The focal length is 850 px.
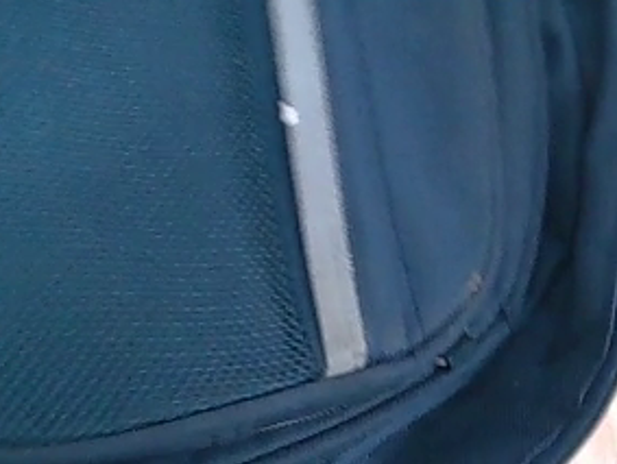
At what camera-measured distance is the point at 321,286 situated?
178 mm

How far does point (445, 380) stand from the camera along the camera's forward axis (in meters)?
0.199

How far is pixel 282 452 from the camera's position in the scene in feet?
0.574

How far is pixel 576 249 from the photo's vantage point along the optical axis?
213mm

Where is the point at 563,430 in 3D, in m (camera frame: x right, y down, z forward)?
(0.062, 0.048, 0.200)

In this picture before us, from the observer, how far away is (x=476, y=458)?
19.9cm

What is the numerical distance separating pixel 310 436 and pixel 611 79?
12.1 cm

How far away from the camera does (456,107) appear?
0.207m

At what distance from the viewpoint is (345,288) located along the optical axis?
180 millimetres

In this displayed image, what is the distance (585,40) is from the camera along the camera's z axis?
0.751ft

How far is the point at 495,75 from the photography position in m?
0.218

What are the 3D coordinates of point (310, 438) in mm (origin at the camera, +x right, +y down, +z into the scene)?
(1, 44, 178)

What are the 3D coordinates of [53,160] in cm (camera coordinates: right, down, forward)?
(-4.6, -1.3, 15.6)
